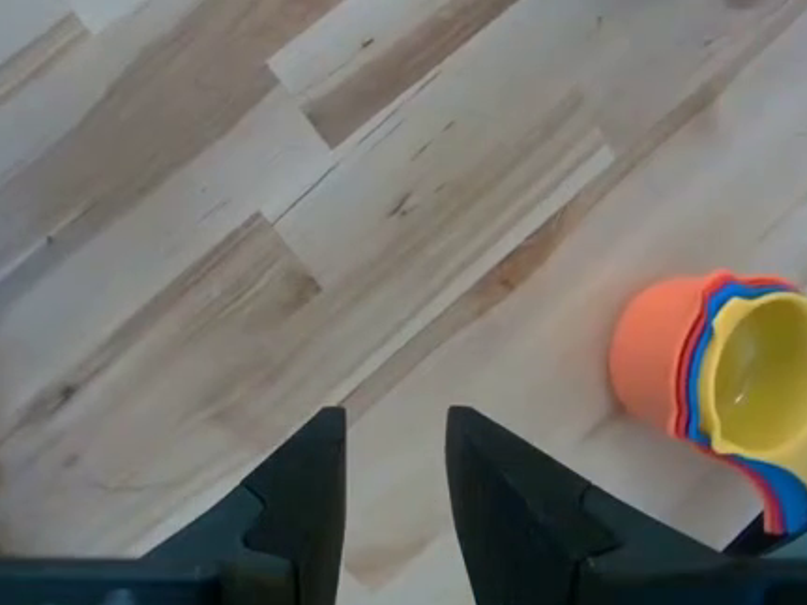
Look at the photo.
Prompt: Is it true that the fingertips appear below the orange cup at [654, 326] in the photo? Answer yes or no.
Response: yes

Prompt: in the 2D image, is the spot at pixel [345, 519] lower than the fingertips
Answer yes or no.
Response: yes

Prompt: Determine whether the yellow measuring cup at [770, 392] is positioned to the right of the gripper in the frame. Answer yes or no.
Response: yes

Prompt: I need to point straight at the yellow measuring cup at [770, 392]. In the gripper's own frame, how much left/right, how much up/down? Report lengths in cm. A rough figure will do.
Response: right 19 centimetres; down 7 centimetres

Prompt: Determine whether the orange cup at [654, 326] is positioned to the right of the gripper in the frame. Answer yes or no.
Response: yes

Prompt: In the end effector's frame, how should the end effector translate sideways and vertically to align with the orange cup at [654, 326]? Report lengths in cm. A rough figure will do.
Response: right 13 centimetres; down 4 centimetres

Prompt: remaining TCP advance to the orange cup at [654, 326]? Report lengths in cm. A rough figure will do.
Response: ~17 centimetres

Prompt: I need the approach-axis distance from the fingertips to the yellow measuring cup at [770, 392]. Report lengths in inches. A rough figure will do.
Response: ~6 inches

